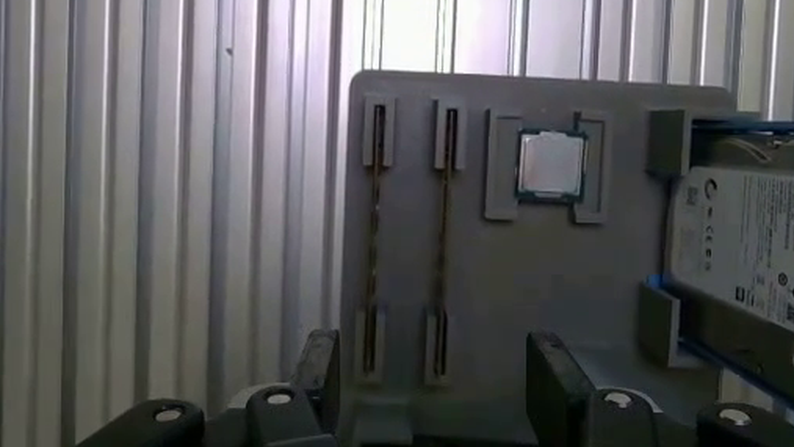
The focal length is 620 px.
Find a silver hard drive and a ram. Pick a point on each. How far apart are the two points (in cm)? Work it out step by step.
Silver hard drive: at (765, 242), depth: about 24.7 cm
Ram: at (443, 242), depth: about 32.5 cm
Gap in the image plane: about 12.3 cm
Depth gap = 32.5 - 24.7 = 7.8 cm
Straight-line distance = sqrt(gap in the image plane^2 + depth gap^2) = sqrt(12.3^2 + 7.8^2) = 14.6 cm
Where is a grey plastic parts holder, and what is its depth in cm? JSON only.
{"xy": [547, 289], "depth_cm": 33.0}
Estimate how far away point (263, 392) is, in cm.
10.6
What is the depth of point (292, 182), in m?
0.331
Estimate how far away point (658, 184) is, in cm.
32.9
